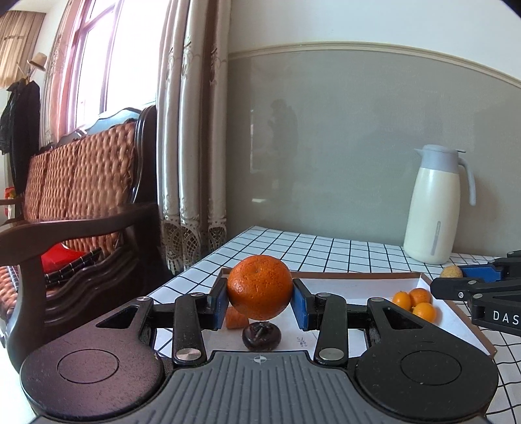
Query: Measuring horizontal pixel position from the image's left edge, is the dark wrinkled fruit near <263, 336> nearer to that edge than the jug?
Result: yes
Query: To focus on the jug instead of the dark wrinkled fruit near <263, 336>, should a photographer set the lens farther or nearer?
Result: farther
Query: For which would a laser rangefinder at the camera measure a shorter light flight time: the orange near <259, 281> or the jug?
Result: the orange
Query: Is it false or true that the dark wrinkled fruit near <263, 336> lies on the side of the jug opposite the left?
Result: false
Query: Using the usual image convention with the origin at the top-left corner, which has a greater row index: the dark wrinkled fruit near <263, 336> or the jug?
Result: the dark wrinkled fruit
